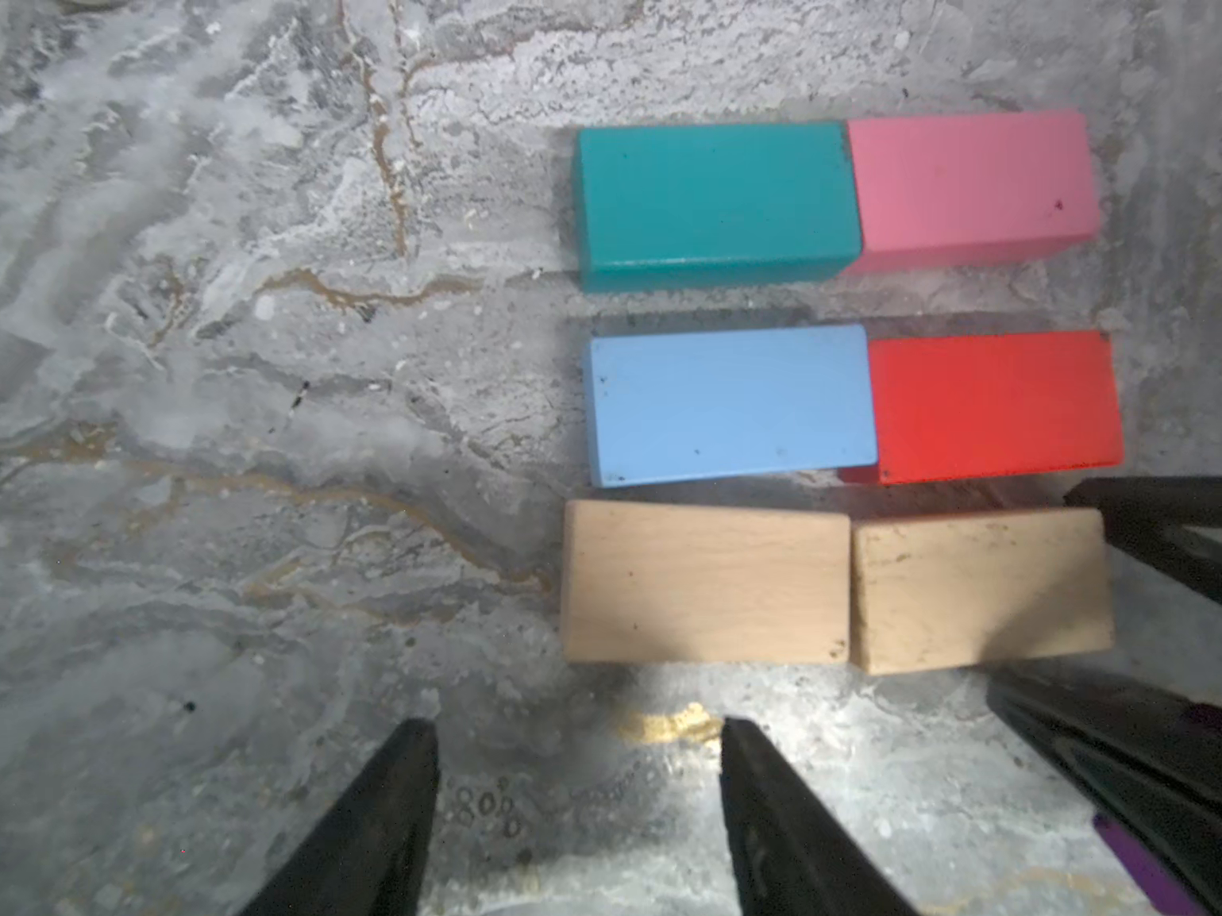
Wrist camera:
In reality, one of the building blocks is 29 mm wide.
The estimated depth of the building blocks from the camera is 117 mm.
